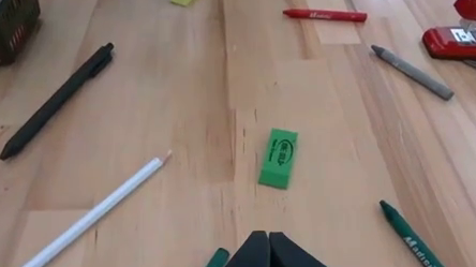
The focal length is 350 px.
<question>To get to the grey pen at pixel (412, 72), must the green eraser at pixel (279, 160) move right or left in the picture?</question>
<answer>right</answer>
<question>in the photo, does the green eraser at pixel (279, 160) have to go down or up to get to the grey pen at pixel (412, 72)?</question>
<answer>up</answer>
